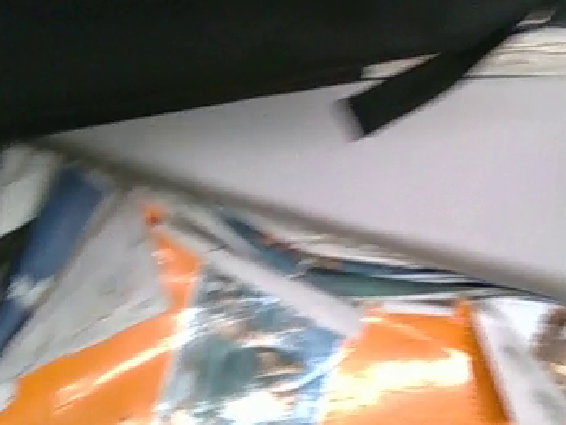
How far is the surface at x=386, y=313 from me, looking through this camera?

Approximately 21.7 cm.

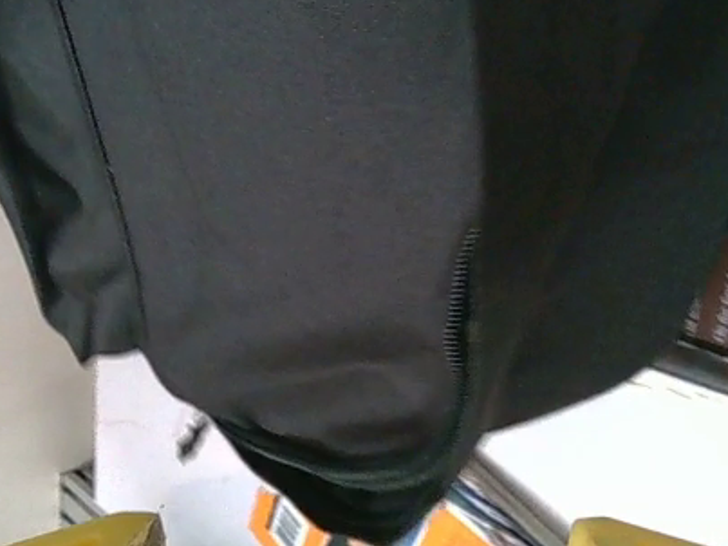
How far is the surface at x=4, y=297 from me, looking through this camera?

Approximately 65.6 cm.

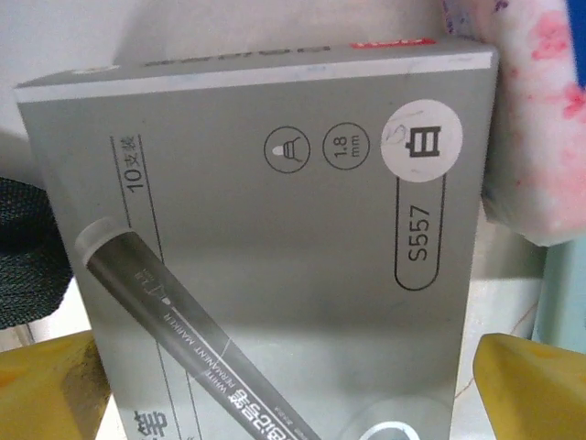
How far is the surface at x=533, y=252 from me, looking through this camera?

Approximately 10.4 cm.

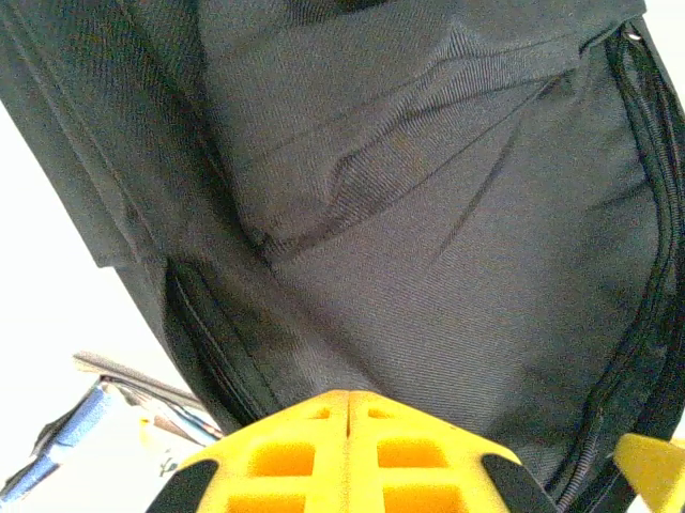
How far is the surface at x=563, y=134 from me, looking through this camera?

Approximately 25.2 cm.

